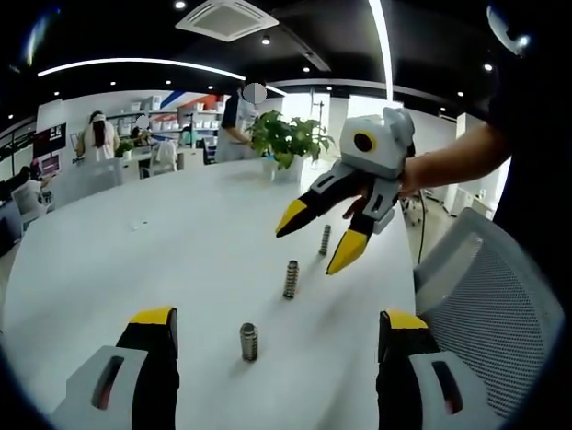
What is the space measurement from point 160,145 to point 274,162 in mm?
2256

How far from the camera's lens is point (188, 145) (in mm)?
3524

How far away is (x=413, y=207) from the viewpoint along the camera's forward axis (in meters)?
3.396

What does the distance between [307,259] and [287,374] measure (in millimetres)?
213

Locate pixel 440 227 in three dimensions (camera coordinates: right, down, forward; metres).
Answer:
(2.715, 0.195, 2.639)

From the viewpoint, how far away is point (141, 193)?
0.627 m

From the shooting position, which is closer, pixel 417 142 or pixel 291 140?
pixel 291 140

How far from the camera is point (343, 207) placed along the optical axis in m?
0.616

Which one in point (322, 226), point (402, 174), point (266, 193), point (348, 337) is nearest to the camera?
point (348, 337)

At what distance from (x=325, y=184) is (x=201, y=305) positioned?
219 mm

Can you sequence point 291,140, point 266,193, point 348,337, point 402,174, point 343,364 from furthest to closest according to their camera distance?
1. point 291,140
2. point 266,193
3. point 402,174
4. point 348,337
5. point 343,364

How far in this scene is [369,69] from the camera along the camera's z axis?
11.182 feet

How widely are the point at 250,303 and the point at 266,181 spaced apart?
0.680 m

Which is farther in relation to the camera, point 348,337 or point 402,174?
point 402,174

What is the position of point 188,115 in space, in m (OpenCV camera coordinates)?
(-1.938, -2.021, 3.206)

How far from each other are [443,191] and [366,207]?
215.43 inches

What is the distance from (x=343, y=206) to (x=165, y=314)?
23.82 inches

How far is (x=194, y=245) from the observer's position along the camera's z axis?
34.5cm

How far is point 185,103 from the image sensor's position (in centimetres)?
407.6

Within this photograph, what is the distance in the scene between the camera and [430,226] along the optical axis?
2.682m

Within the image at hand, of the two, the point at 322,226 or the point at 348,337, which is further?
the point at 322,226

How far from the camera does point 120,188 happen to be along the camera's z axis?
70.4 cm

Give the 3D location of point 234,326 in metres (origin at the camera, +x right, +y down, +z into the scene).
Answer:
(-0.061, 0.129, 0.195)
